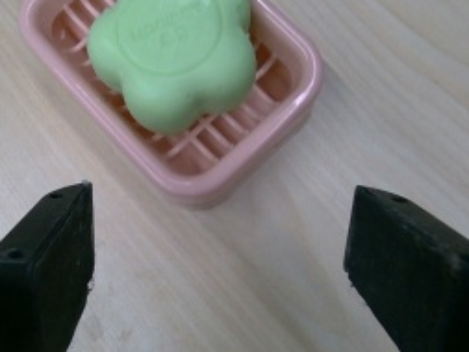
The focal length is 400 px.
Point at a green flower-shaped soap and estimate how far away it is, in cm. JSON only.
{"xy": [169, 45], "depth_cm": 14.4}
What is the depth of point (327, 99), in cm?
18.8
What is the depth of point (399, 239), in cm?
8.0
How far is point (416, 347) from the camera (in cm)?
7.3
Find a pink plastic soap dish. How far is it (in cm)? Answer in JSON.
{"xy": [197, 162], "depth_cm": 17.6}
